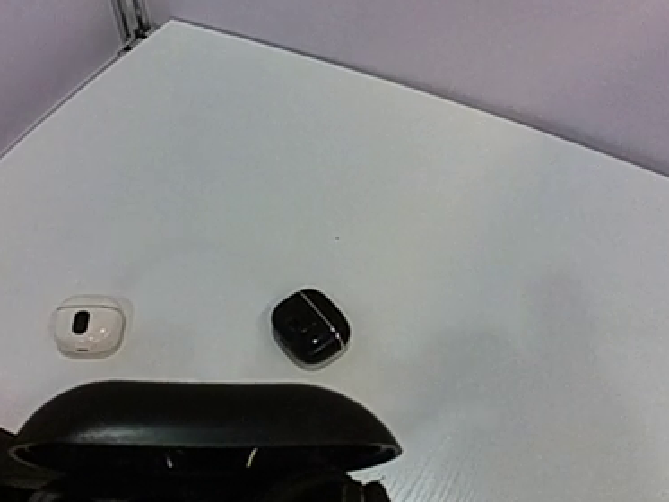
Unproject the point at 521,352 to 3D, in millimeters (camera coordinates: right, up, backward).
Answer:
(131, -73, -417)

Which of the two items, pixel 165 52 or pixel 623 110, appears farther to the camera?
pixel 165 52

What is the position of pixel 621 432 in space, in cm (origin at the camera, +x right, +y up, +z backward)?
(19.2, -12.7, -37.3)

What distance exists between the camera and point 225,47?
0.654 metres

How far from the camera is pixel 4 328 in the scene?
1.440 ft

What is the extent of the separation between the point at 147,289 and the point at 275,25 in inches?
13.09

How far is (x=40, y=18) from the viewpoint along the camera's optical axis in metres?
0.609

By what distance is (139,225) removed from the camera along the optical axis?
50.0cm

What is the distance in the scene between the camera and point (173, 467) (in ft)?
0.298

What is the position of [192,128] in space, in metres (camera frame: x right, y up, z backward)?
(-0.137, 0.117, -0.572)

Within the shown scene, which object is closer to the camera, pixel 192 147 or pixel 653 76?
pixel 653 76

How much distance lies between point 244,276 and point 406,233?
131 mm

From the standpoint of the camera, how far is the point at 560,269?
457 mm

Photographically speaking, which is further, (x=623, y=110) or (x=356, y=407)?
(x=623, y=110)

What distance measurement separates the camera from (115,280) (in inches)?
18.31

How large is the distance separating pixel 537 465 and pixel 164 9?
25.34 inches

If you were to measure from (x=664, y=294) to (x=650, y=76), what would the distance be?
0.615 feet

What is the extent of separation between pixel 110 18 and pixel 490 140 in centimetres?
50.3

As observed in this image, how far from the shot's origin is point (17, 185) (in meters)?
0.535

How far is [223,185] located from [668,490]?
0.424m

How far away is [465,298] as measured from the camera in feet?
1.465

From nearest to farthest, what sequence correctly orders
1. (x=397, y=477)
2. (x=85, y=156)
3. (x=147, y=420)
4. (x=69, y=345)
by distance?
(x=147, y=420) → (x=397, y=477) → (x=69, y=345) → (x=85, y=156)

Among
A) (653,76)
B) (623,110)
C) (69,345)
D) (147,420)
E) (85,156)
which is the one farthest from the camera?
(85,156)
